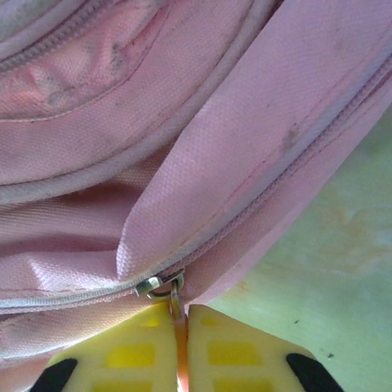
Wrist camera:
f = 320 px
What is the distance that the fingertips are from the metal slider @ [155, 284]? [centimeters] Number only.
1.3
